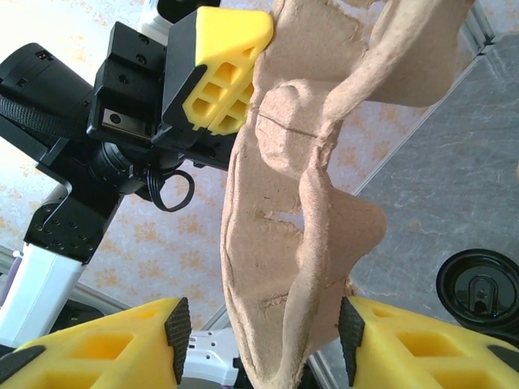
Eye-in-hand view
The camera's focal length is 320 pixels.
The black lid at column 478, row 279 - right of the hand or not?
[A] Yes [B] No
[A]
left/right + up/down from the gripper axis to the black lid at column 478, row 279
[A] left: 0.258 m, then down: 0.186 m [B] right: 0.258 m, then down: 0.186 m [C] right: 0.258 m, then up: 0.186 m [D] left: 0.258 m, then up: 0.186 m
[B]
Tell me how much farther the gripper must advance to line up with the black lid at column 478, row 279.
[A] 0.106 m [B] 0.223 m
[B]
